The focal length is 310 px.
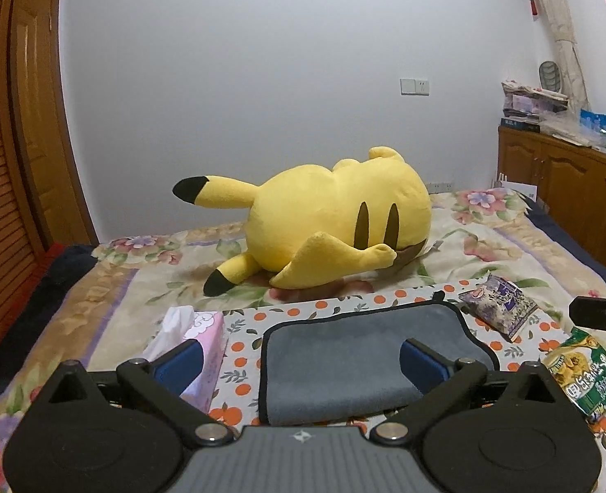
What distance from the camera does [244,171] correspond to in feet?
5.238

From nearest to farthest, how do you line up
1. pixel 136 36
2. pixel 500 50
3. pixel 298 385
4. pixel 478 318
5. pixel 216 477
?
pixel 216 477, pixel 298 385, pixel 478 318, pixel 136 36, pixel 500 50

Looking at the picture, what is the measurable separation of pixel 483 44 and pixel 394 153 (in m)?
1.529

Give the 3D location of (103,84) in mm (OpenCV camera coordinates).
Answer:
(-1123, -953, 1281)

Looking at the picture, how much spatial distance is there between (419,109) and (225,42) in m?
1.102

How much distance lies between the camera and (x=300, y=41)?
4.346 feet

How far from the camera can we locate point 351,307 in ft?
1.656

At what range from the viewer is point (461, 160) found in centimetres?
163.2

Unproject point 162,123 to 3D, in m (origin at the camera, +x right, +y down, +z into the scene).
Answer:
(-0.755, -0.678, 1.436)

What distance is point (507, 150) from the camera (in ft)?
4.973

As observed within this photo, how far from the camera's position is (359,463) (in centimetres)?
4.7

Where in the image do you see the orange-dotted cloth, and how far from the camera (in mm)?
(334, 305), 513 mm

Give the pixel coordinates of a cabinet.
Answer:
(568, 180)

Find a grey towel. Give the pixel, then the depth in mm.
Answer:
(354,352), 387 mm

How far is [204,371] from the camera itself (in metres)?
0.334

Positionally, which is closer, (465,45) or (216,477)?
(216,477)

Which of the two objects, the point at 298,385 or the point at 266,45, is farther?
the point at 266,45

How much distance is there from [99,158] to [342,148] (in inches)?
55.44

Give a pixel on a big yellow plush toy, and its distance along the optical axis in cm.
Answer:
[334,225], 56.8 cm

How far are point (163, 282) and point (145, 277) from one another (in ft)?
0.190

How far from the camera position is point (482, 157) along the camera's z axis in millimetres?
1627

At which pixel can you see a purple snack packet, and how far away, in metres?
(502,303), 0.407 metres

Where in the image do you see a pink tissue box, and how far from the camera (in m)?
[212,351], 0.368 m
